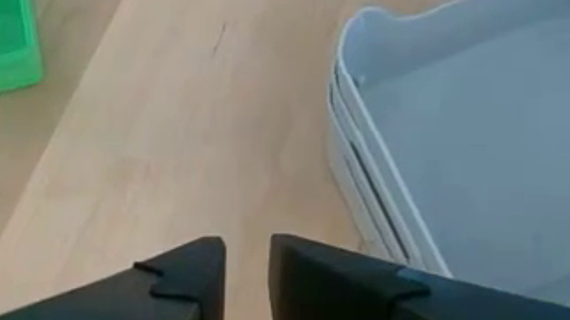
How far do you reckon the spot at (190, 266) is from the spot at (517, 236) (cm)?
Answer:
~29.5 cm.
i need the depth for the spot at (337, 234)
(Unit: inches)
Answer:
~13.1 in.
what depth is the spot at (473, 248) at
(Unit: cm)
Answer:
~33.4 cm.
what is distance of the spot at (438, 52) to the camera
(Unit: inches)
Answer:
~13.8 in.
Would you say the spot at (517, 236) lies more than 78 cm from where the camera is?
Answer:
No.
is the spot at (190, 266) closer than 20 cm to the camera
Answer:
Yes.
